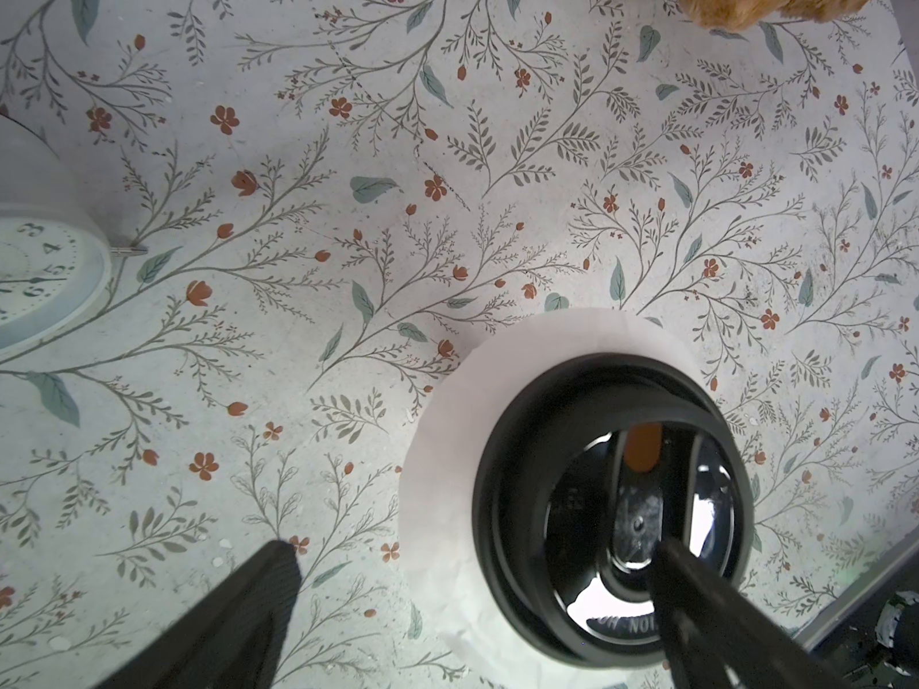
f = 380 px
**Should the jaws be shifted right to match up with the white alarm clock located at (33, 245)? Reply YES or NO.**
NO

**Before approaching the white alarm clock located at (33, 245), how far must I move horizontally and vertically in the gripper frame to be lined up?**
left by 21.2cm, then up by 4.4cm

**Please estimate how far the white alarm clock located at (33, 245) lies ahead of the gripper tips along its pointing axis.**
11.9cm

